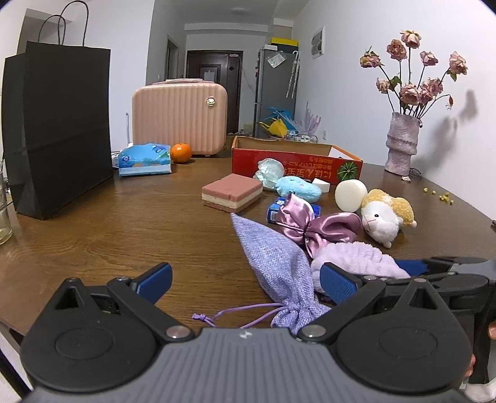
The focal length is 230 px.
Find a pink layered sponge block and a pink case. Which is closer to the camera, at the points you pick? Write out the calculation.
Pink layered sponge block: pixel (232, 192), depth ≈ 37.5 cm
Pink case: pixel (180, 121), depth ≈ 66.1 cm
Depths: 37.5 < 66.1
Answer: pink layered sponge block
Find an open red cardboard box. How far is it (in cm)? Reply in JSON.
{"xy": [294, 158], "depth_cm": 52.5}
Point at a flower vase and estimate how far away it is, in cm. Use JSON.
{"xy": [401, 145], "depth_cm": 71.5}
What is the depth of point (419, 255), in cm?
28.5
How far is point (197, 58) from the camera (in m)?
4.12
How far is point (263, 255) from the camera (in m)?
0.20
